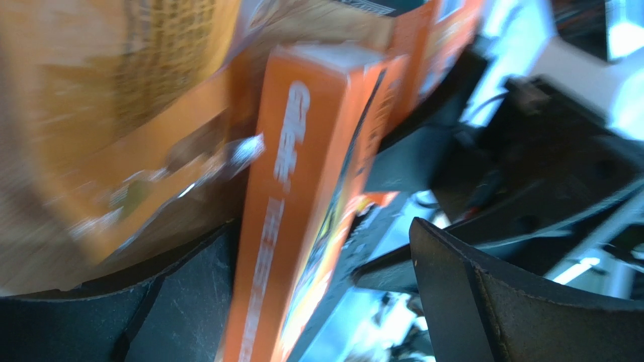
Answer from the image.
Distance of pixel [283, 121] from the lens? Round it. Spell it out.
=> ten centimetres
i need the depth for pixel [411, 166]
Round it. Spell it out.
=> twenty-one centimetres
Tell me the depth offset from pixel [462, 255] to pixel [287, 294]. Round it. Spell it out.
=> three centimetres
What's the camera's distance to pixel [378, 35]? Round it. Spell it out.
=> eighteen centimetres
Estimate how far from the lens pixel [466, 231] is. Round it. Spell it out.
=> fifteen centimetres
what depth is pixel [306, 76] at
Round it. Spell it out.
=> nine centimetres
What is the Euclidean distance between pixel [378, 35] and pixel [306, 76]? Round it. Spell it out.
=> eleven centimetres
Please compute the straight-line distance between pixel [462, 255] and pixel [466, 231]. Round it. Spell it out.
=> six centimetres
